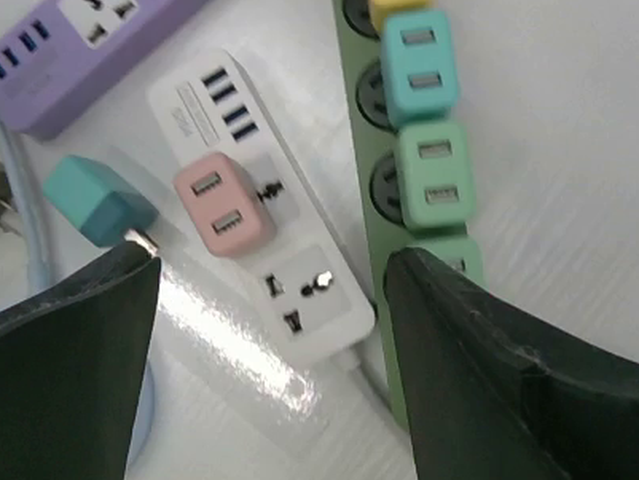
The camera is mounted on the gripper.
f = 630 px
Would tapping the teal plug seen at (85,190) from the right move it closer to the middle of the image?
no
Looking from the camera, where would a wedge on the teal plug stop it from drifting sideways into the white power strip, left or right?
right
